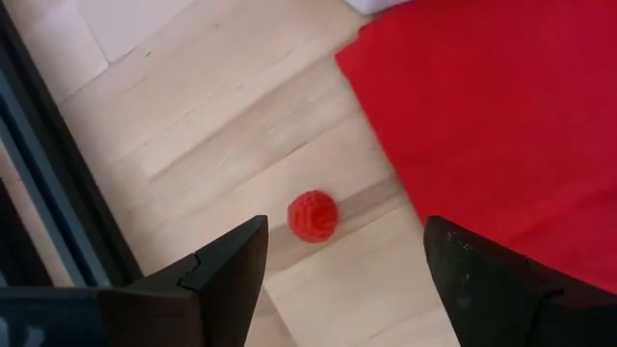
Q: From the camera, how far is the red cloth at (501,115)?
A. 223 millimeters B. 129 millimeters C. 388 millimeters D. 74 millimeters
A: B
Q: What's the depth of the black frame rail at (58,212) in this frame?
A. 148 millimeters B. 70 millimeters
A: A
Q: How far is the small red berry at (313,216) from me, looking through this camera?
A. 131 millimeters B. 262 millimeters C. 524 millimeters D. 1049 millimeters
A: A
